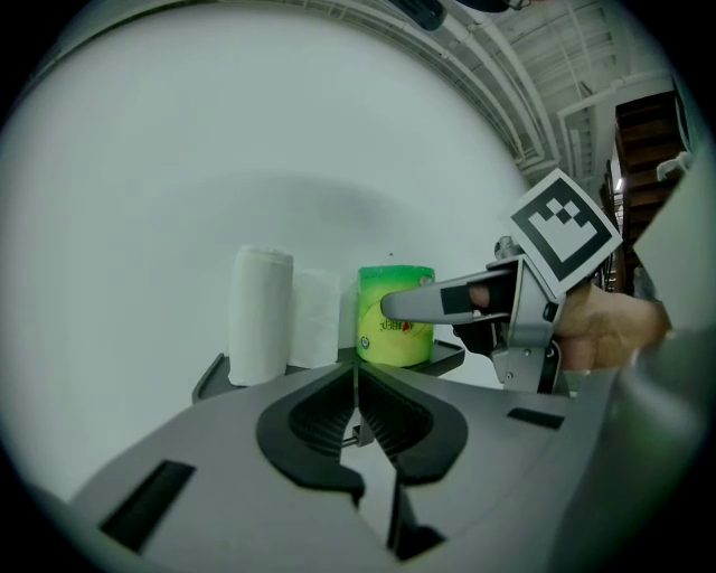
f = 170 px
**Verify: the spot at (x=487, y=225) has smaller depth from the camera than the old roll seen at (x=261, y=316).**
no

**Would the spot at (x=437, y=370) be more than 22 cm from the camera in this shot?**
no

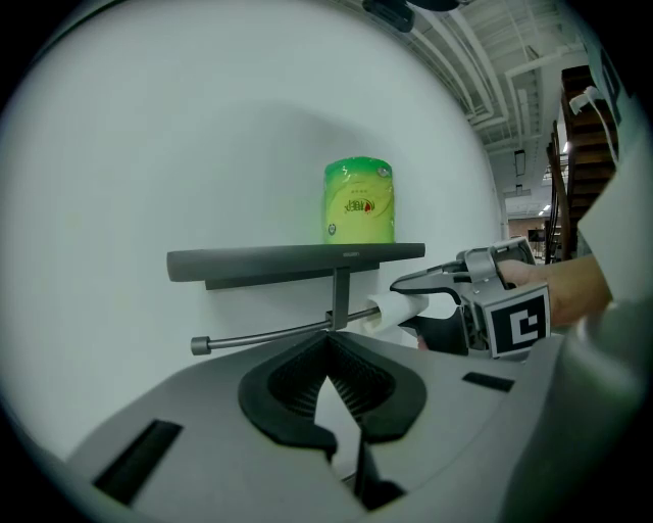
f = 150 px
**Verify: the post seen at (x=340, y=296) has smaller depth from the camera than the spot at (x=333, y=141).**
yes

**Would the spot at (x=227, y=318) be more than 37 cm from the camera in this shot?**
no

